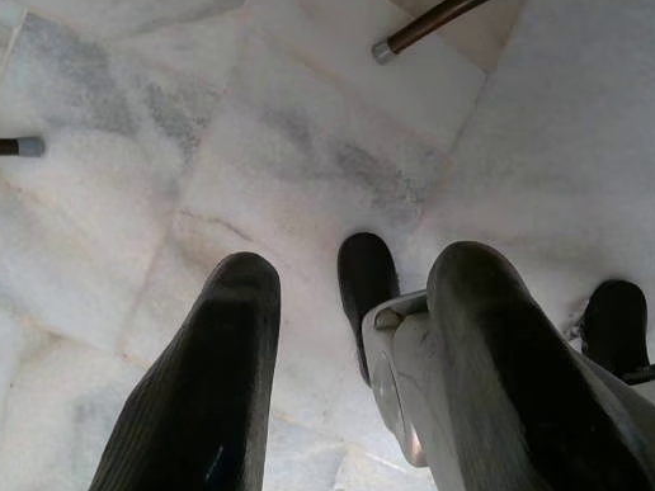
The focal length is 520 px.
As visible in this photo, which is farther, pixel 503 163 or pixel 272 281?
pixel 503 163

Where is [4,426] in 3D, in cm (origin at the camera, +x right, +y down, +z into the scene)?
(-42.2, 23.7, 66.9)

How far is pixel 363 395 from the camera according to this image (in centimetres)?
66.0

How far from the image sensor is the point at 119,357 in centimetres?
66.3

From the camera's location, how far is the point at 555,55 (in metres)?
0.645

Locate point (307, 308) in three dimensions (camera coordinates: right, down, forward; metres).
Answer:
(-0.025, 0.080, 0.657)

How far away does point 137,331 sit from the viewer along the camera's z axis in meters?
0.661

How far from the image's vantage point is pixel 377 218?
65.2 centimetres

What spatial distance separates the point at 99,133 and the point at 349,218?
0.333 m

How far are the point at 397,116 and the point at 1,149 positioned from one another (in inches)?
18.87

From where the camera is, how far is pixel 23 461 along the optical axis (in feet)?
2.203

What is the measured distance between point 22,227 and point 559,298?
2.253 ft

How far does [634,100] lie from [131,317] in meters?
0.686

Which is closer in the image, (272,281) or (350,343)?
(272,281)

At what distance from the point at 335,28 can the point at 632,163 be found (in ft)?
1.325

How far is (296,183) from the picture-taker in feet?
2.135

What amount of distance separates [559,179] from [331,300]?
0.319 meters

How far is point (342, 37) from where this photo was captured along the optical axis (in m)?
0.644

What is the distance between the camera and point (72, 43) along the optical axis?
65.0cm

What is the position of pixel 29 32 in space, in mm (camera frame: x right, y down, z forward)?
(-376, -270, 651)
